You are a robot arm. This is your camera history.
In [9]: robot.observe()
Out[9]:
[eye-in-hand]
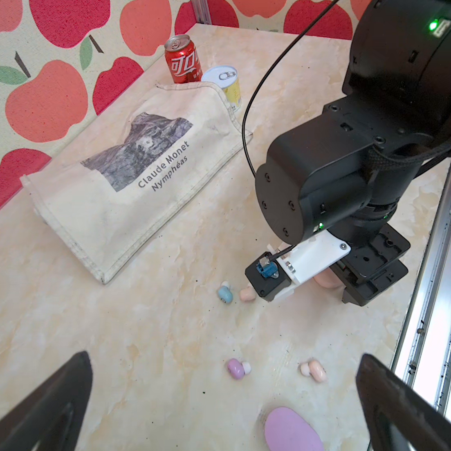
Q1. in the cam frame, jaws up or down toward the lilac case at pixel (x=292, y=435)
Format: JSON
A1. {"estimate": "down"}

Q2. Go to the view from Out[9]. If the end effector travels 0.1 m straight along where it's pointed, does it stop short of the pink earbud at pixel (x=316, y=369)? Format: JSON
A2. {"estimate": true}

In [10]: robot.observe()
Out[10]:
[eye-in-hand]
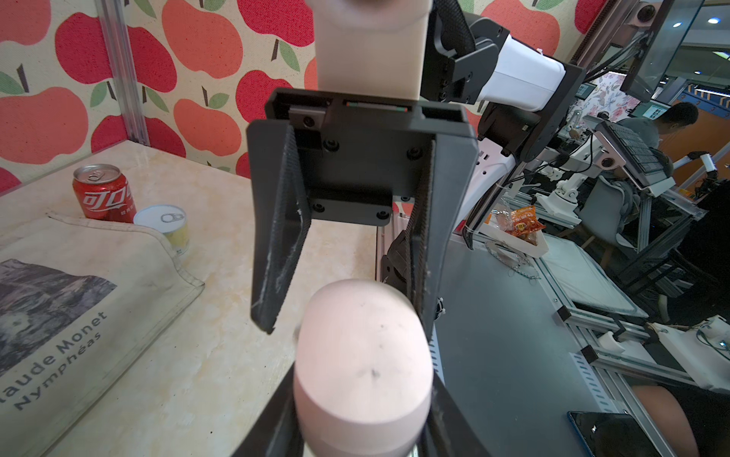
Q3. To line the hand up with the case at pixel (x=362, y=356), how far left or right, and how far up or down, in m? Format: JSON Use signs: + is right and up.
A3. {"right_m": 0.000, "up_m": 0.026}

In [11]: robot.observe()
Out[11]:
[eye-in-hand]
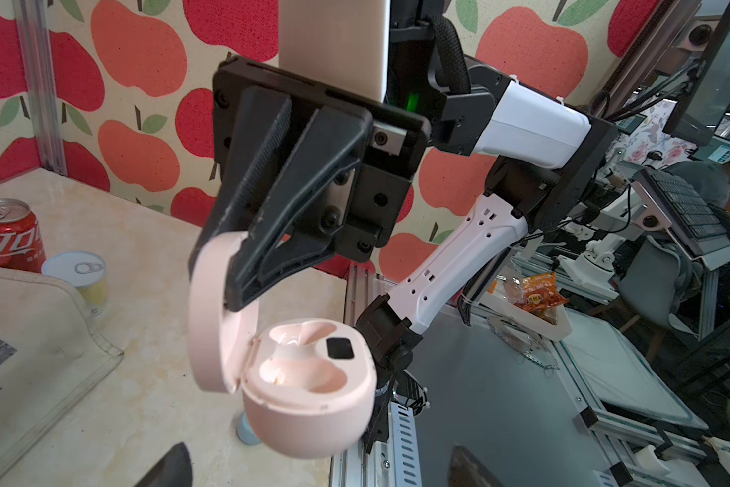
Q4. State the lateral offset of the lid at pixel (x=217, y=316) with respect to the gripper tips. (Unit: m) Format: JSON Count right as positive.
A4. {"right_m": -0.026}

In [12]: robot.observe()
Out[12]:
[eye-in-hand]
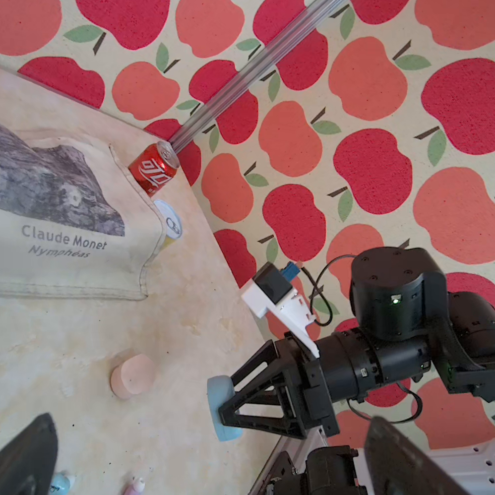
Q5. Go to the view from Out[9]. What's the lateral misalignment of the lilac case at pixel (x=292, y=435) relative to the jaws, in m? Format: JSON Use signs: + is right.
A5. {"right_m": 0.070}

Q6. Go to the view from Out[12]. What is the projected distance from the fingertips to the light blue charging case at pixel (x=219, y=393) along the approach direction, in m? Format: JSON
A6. {"estimate_m": 0.163}

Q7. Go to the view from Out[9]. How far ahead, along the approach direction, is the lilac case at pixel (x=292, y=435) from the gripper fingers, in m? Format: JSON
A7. {"estimate_m": 0.088}

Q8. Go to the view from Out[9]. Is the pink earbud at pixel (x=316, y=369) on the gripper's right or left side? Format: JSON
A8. {"estimate": "right"}

